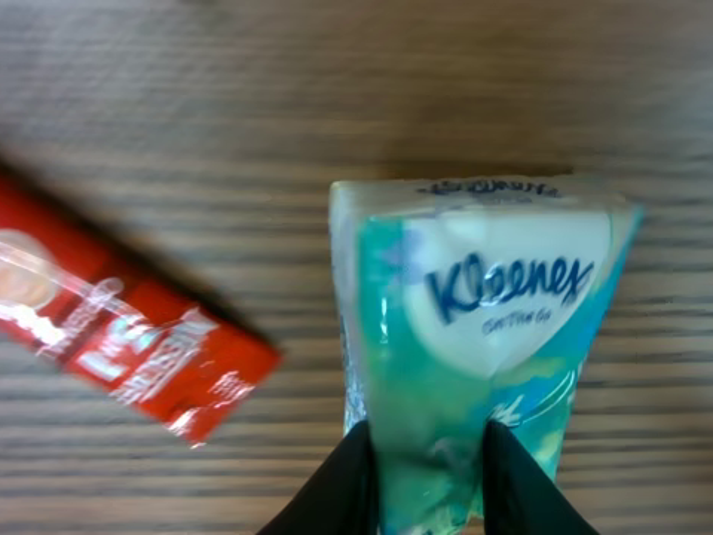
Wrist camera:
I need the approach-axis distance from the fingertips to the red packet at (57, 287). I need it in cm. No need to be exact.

1 cm

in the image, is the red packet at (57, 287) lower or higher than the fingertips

Higher

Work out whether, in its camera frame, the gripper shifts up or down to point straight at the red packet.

Up

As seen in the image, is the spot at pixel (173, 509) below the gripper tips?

Yes

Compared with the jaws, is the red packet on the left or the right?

Left

